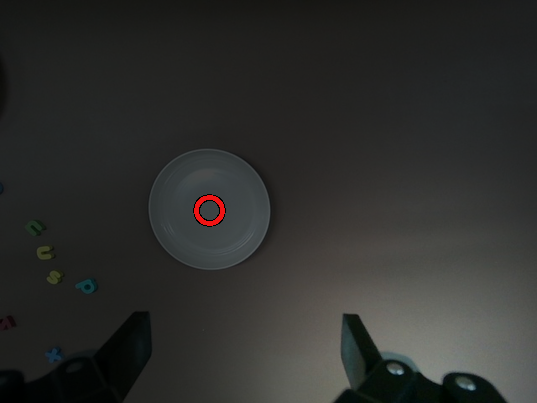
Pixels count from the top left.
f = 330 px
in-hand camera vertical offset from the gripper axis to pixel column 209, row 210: Up 0.1 inches
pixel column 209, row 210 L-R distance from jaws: Left 3.4 inches
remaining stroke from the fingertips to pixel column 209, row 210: 15.2 inches
